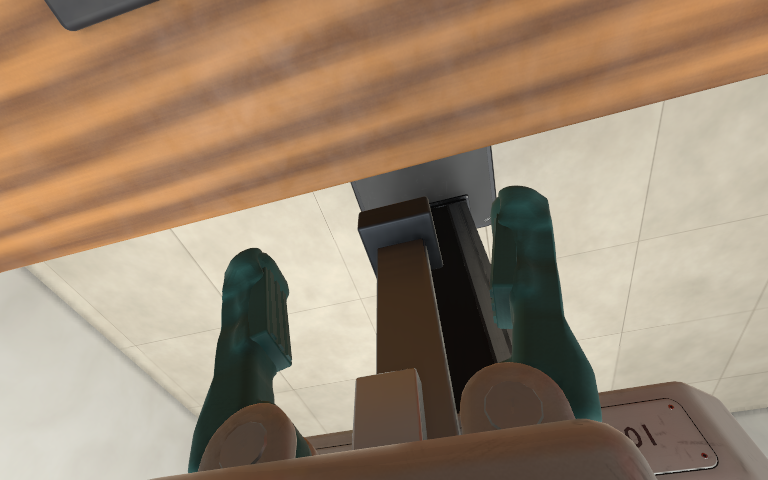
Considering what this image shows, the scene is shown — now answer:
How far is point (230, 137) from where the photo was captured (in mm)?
397

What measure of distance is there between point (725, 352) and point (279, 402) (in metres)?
2.505

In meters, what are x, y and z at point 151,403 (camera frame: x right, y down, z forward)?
(-1.268, 0.892, 1.949)

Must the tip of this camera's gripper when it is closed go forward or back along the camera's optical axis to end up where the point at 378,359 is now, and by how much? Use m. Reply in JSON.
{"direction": "forward", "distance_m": 0.187}

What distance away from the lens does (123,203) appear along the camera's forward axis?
0.445 meters

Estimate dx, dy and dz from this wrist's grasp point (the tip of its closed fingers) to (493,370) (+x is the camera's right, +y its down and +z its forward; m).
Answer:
(0.021, 0.023, -0.057)

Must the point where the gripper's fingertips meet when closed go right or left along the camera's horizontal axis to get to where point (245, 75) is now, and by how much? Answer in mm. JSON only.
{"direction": "left", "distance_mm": 139}

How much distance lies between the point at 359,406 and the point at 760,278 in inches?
87.14

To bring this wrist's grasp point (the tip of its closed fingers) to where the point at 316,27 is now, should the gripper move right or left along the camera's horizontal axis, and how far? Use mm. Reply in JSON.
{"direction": "left", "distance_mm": 63}

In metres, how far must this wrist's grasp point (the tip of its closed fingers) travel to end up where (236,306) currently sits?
0.050

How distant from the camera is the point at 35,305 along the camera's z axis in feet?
4.965

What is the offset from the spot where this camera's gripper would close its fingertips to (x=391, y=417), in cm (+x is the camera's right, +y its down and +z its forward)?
(0.5, 8.9, 5.8)

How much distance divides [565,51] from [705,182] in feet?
4.566

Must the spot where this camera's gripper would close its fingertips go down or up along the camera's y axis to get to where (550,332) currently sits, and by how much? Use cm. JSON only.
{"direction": "down", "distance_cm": 1.7}

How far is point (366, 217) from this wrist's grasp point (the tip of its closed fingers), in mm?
317

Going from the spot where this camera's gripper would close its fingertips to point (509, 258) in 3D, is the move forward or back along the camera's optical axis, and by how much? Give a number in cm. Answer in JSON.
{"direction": "back", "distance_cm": 3.4}

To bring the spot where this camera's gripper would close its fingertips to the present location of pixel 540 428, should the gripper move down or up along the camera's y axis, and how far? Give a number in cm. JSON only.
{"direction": "down", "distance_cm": 2.2}

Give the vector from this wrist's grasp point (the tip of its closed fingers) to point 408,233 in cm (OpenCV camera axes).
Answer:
(3.0, -0.9, 30.5)

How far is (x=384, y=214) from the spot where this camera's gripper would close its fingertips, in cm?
31.1

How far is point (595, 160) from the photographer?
1257 mm
